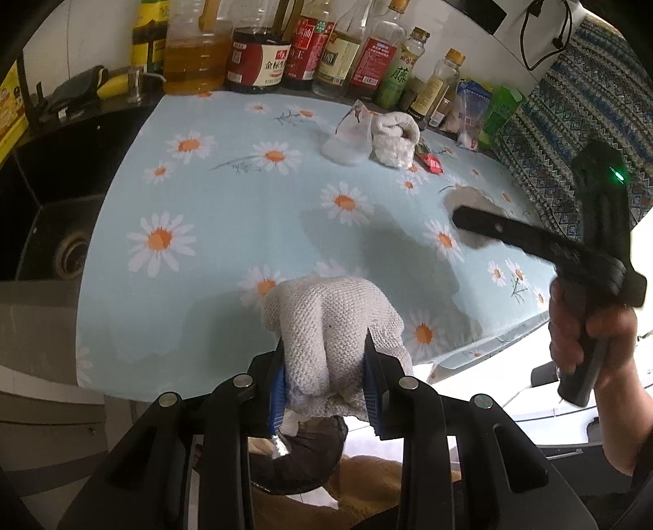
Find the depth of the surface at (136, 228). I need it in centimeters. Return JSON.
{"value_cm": 17.2}
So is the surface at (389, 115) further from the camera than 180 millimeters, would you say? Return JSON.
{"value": true}
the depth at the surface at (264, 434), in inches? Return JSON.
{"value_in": 2.5}
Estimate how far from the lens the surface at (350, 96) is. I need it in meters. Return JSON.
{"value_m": 0.410}
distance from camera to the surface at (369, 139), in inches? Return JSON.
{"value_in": 10.5}
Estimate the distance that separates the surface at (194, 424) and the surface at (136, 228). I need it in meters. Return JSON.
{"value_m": 0.188}
